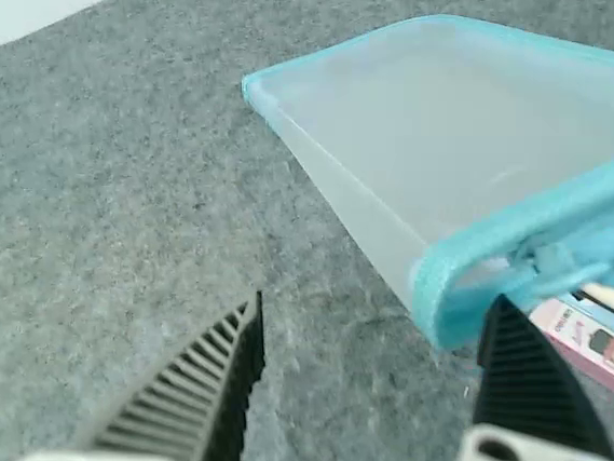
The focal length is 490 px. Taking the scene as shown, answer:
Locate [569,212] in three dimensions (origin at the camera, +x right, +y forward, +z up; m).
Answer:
(0.066, 0.123, 0.005)

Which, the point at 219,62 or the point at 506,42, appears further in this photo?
the point at 219,62

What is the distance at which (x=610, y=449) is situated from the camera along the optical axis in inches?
2.80

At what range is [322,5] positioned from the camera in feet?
1.132

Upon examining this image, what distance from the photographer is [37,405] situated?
10.20 inches

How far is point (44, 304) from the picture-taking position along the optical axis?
0.288 m

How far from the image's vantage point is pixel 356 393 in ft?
0.704

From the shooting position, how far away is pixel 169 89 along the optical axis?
0.345 metres

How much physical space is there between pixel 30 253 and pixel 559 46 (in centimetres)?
33.4

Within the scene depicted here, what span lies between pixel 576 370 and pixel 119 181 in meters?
0.274

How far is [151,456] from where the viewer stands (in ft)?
0.246

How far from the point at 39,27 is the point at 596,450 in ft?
1.659

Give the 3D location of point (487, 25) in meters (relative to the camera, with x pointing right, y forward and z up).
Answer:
(0.107, 0.287, 0.122)

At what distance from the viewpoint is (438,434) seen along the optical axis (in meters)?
0.199

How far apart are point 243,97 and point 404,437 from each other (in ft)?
0.743

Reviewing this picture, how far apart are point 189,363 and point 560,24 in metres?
0.280

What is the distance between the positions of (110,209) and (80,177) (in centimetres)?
4.0

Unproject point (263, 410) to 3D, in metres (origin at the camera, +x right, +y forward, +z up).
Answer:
(-0.020, 0.224, -0.082)

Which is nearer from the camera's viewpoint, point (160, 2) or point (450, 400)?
point (450, 400)

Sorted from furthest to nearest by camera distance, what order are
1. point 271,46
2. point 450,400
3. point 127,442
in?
point 271,46
point 450,400
point 127,442

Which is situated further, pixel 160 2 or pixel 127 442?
pixel 160 2

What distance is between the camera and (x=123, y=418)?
84 millimetres

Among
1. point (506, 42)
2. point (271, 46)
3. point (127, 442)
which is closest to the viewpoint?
point (127, 442)
